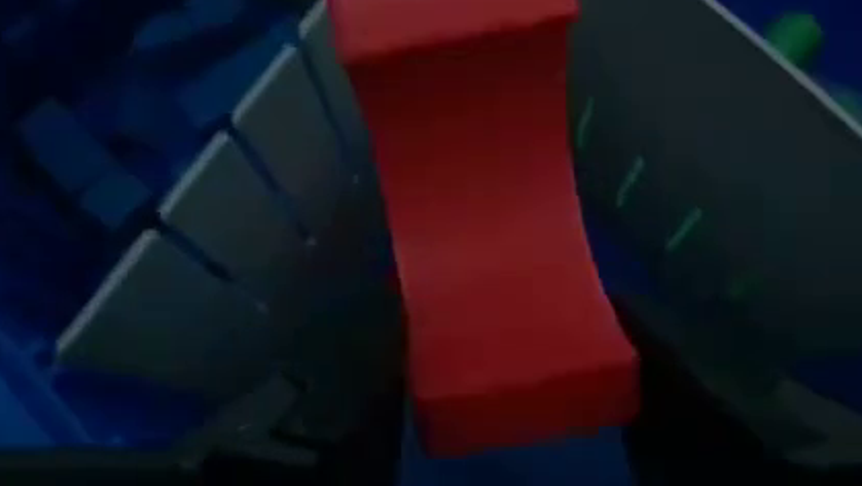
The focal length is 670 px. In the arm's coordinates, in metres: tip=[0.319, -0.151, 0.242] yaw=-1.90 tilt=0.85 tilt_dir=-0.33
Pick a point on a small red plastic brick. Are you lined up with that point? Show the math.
Small red plastic brick: pixel (484, 204)
Going straight down, the gripper lands at: (503, 319)
Offset right in the image ≈ -0.004 m
Offset up in the image ≈ 0.011 m
Image right, in the arm's axes = (cos(yaw), sin(yaw)) = (cos(-1.90), sin(-1.90)) = (-0.323, -0.946)
Image up, in the arm's axes = (-sin(yaw), cos(yaw)) = (0.946, -0.323)
Move = offset right × image right + offset up × image up = -0.004 × (-0.323, -0.946) + 0.011 × (0.946, -0.323) = (0.012, 0.000) m
Target = tip + move = (0.319, -0.151) + (0.012, 0.000) = (0.331, -0.151) m
Length of the move = √(0.012² + 0.000²) = 0.012 m
Lined up (within 0.02 m)? 0.012 < 0.02, so yes
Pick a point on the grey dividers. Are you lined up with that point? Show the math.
Grey dividers: pixel (270, 182)
Going straight down, the gripper lands at: (503, 319)
Offset right in the image ≈ -0.064 m
Offset up in the image ≈ 0.071 m
Image right, in the arm's axes = (cos(yaw), sin(yaw)) = (cos(-1.90), sin(-1.90)) = (-0.323, -0.946)
Image up, in the arm's axes = (-sin(yaw), cos(yaw)) = (0.946, -0.323)
Move = offset right × image right + offset up × image up = -0.064 × (-0.323, -0.946) + 0.071 × (0.946, -0.323) = (0.088, 0.038) m
Target = tip + move = (0.319, -0.151) + (0.088, 0.038) = (0.407, -0.113) m
Length of the move = √(0.088² + 0.038²) = 0.096 m
Lined up (within 0.02 m)? 0.096 ≥ 0.02, so no
